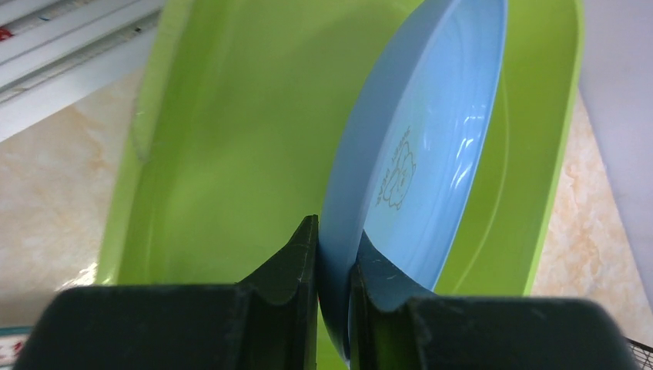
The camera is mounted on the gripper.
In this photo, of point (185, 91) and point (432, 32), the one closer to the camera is point (432, 32).
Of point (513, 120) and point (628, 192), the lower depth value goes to point (513, 120).
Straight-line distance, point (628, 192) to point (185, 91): 53.9 cm.
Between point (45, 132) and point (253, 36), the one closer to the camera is point (45, 132).
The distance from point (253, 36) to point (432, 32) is 16.2 cm.
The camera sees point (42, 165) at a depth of 18.4 cm.
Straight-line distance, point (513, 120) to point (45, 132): 33.6 cm.
